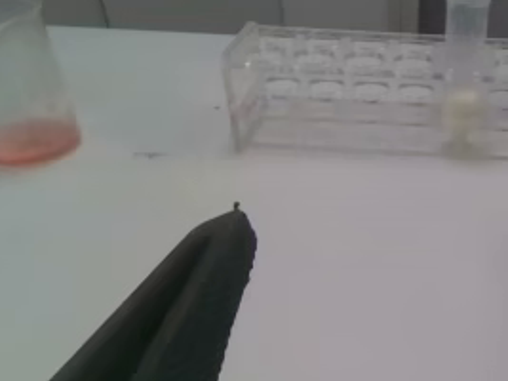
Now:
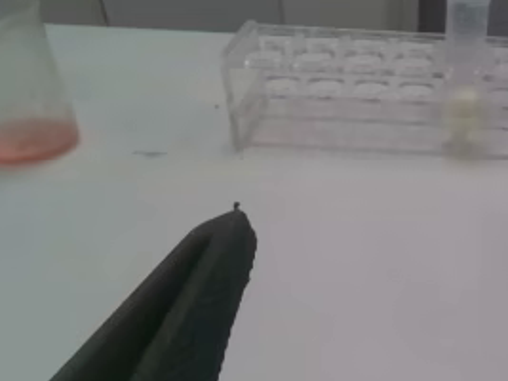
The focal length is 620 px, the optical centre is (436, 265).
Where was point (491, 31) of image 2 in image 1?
[491, 33]
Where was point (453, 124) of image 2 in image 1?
[453, 125]
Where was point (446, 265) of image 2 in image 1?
[446, 266]
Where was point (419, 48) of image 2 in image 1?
[419, 50]
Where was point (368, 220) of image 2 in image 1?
[368, 220]
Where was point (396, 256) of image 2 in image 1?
[396, 256]
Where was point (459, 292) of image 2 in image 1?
[459, 292]
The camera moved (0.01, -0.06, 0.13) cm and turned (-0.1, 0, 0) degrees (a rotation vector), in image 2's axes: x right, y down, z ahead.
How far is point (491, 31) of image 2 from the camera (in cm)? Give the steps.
Match in image 1: (491, 33)
Lens distortion: small
With the camera's turn undone = (491, 33) rotated by (0.1, 0, 0) degrees = (491, 32)
Disparity in y = 32 − 31 = 1 px, too small to triangulate
Depth by eye ≈ 126.1 cm
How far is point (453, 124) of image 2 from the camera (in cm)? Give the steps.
Match in image 1: (453, 125)
Lens distortion: small
With the camera's turn undone = (453, 125) rotated by (0.1, 0, 0) degrees = (453, 124)
Disparity in x = 453 − 453 = 0 px, too small to triangulate
Depth by eye ≈ 46.8 cm
